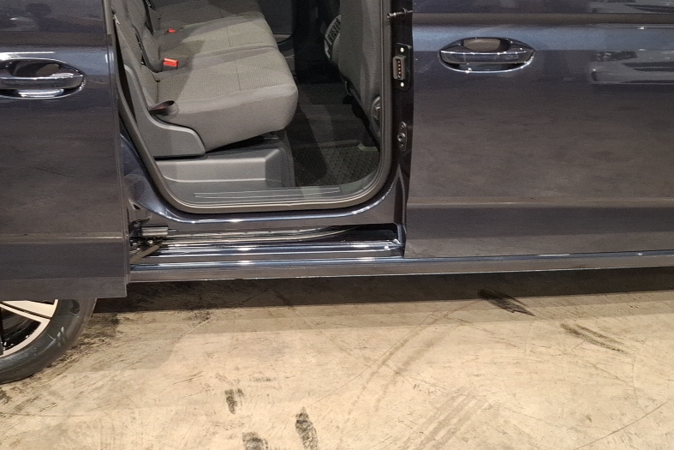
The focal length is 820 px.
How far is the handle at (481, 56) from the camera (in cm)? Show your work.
Edge pixels: (439, 54), (533, 54)
Physical size ≈ 23.6 cm
Apparent size = 533 - 439 = 94 px
Depth = focal length × physical size / apparent size = 820 × 23.6 / 94 = 205.9 cm
